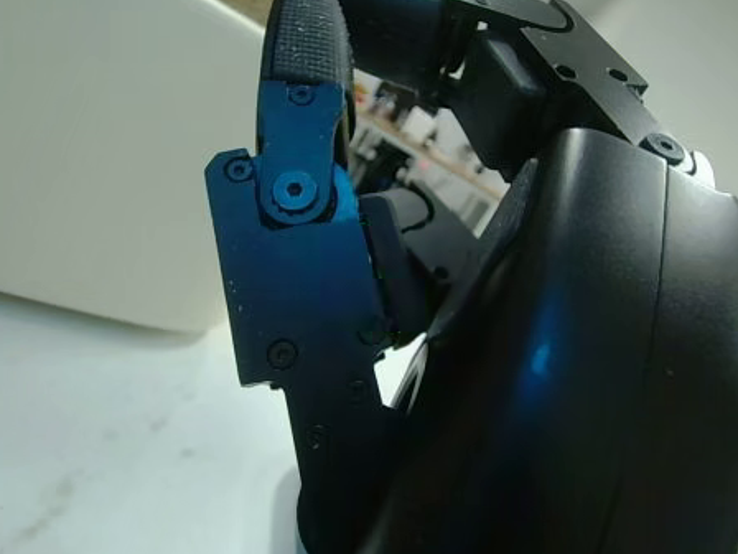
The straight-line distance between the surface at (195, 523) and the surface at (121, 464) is 0.035 meters.
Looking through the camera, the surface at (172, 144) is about 0.226 meters away.
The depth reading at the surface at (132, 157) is 0.224 meters.
